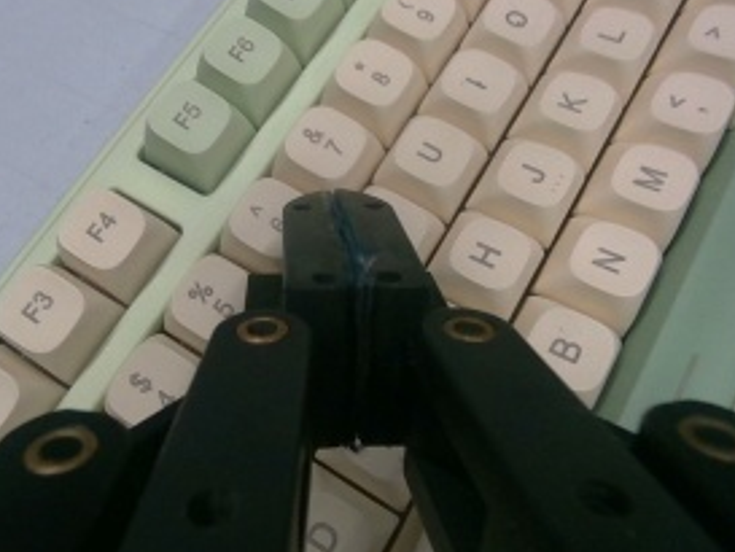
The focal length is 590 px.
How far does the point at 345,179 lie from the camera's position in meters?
0.12

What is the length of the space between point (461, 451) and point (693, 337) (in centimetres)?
6.0

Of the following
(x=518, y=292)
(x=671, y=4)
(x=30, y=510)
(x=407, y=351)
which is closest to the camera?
(x=30, y=510)

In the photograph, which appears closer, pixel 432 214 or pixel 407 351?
pixel 407 351

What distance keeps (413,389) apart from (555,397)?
0.067 feet

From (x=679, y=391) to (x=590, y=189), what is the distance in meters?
0.04

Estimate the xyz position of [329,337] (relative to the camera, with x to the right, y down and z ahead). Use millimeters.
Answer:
(-5, 9, 81)

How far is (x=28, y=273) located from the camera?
0.10 meters

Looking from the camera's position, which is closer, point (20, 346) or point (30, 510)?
point (30, 510)

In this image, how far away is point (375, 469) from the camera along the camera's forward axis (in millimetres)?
96

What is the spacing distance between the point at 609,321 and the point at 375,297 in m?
0.05

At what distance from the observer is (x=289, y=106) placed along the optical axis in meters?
0.12

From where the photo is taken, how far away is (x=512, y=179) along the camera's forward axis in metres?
0.12

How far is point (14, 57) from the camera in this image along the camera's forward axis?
0.579 feet

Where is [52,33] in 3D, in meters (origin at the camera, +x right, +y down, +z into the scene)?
(-0.102, -0.079, 0.179)

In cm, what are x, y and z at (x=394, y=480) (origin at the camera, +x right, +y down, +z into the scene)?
(0.4, 3.3, 9.6)

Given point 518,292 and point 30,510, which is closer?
point 30,510

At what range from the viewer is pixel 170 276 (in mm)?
111

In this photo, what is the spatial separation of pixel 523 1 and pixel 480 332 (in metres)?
0.09

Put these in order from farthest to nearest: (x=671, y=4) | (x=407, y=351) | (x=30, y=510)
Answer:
(x=671, y=4), (x=407, y=351), (x=30, y=510)

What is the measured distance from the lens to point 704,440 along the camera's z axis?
0.07m

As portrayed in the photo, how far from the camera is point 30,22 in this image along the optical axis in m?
0.18
